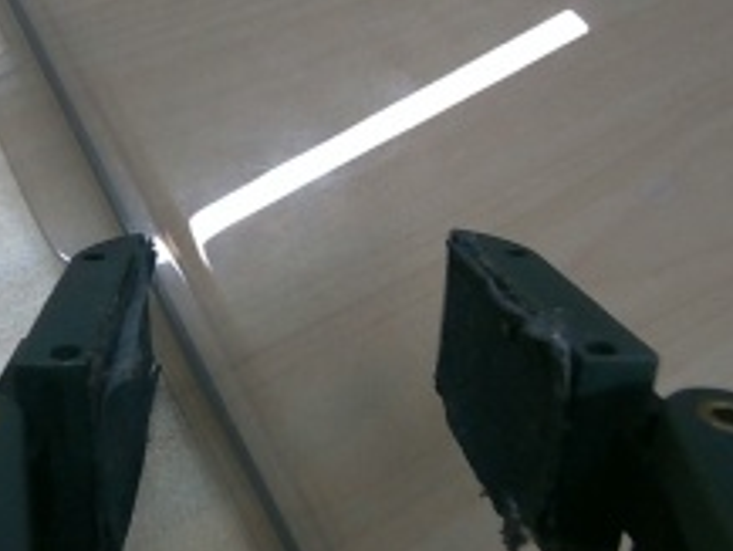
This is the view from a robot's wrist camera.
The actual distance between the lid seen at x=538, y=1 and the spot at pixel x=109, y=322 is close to 16.5 centimetres.
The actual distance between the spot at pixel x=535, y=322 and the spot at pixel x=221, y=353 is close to 7.6 centimetres.
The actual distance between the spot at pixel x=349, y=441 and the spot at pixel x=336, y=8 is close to 10.3 centimetres.
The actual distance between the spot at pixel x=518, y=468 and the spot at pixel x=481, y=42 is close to 13.5 centimetres.
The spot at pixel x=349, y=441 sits 14.5 centimetres from the camera.
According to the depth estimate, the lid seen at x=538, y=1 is 20.2 centimetres from the camera.
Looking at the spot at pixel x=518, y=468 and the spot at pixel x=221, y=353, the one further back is the spot at pixel x=221, y=353.
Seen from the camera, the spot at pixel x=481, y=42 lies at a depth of 19.2 centimetres.
